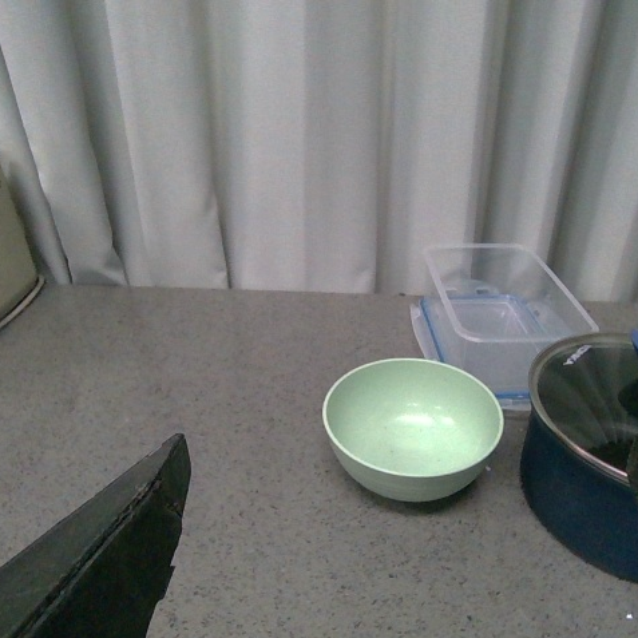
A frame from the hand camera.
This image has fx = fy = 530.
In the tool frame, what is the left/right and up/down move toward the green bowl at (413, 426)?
right by 1.6 inches, down by 9.0 inches
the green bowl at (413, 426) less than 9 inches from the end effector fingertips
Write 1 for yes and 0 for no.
0
